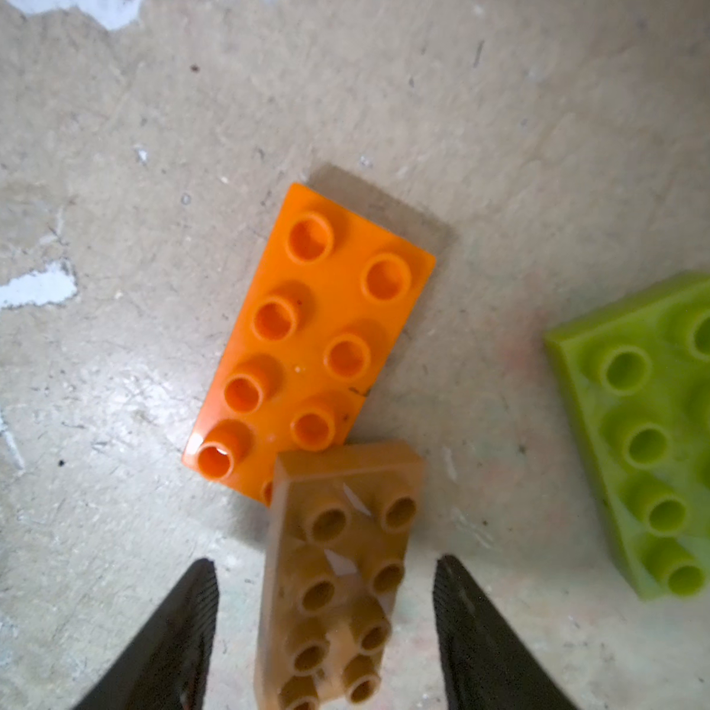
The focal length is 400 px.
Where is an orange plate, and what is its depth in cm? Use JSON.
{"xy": [342, 277], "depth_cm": 7.8}
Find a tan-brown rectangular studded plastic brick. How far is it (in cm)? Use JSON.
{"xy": [345, 491], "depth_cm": 8.2}
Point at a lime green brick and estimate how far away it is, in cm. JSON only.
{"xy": [649, 361], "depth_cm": 7.6}
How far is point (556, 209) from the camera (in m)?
0.083
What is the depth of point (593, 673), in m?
0.110
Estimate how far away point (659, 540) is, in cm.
8.9
